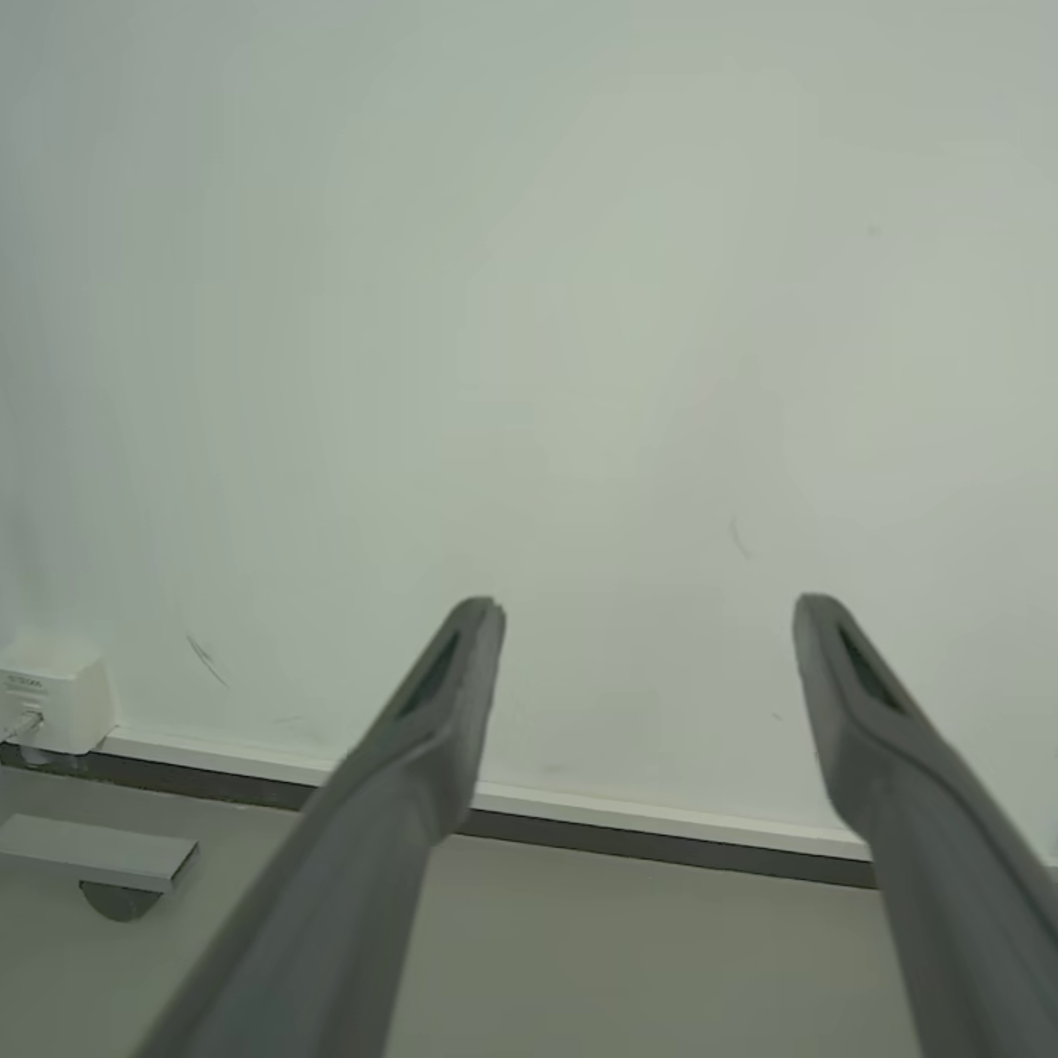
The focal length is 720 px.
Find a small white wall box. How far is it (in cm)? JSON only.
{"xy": [44, 678], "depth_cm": 64.8}
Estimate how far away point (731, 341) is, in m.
0.54
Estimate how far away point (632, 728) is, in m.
0.70
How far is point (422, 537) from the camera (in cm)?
62.2
